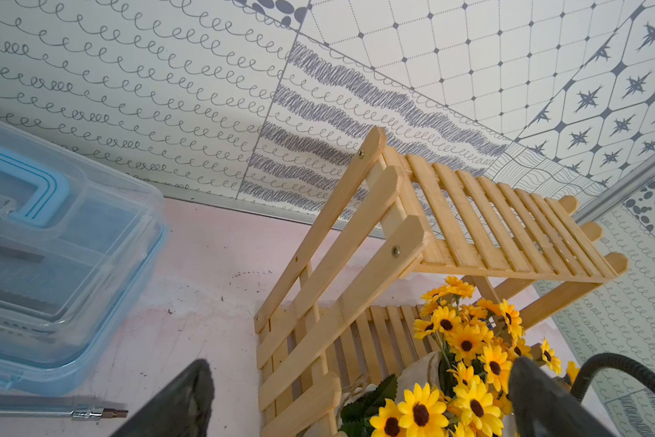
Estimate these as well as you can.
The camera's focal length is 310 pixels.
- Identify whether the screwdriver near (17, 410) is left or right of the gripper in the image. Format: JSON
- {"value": "left"}
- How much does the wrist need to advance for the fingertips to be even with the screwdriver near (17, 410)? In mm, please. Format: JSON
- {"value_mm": 86}
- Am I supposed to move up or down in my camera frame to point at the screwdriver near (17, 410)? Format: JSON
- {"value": "down"}
